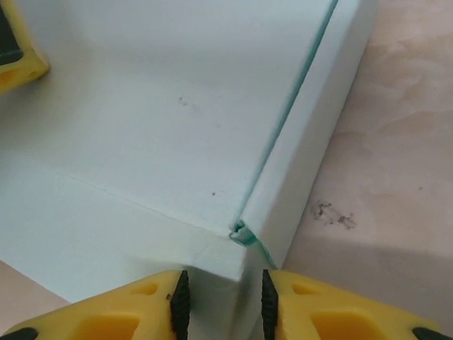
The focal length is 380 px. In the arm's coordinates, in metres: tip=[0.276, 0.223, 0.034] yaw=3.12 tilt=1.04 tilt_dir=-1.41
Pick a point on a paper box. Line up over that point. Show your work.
Paper box: pixel (169, 141)
Where the gripper would land: (227, 289)
Error right in the image ≈ -0.012 m
Error up in the image ≈ 0.037 m
Image right, in the arm's axes = (cos(yaw), sin(yaw)) = (cos(3.12), sin(3.12)) = (-1.000, 0.022)
Image up, in the arm's axes = (-sin(yaw), cos(yaw)) = (-0.022, -1.000)
Move = error right × image right + error up × image up = -0.012 × (-1.000, 0.022) + 0.037 × (-0.022, -1.000) = (0.011, -0.037) m
New position = tip + move = (0.276, 0.223) + (0.011, -0.037) = (0.287, 0.186) m
Length of the move = √(0.011² + (-0.037)²) = 0.039 m
Lined up already (within 0.02 m)? 0.039 ≥ 0.02, so no
